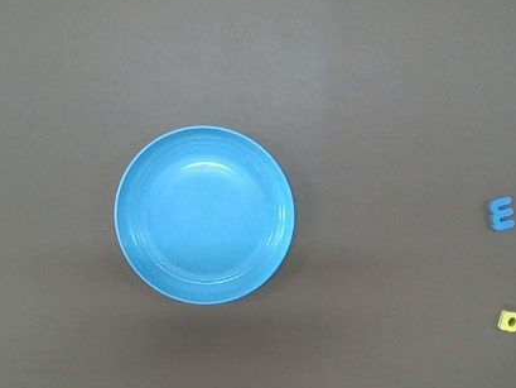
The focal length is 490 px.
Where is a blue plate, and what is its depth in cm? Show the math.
Position in the image: (203, 202)
Edge pixels: (115, 215), (293, 215)
Apparent size = 293 - 115 = 178 px
Physical size ≈ 19.5 cm
Depth = focal length * physical size / apparent size = 490 * 19.5 / 178 = 53.7 cm
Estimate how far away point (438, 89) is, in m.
0.541
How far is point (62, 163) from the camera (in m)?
0.550
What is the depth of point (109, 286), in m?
0.572
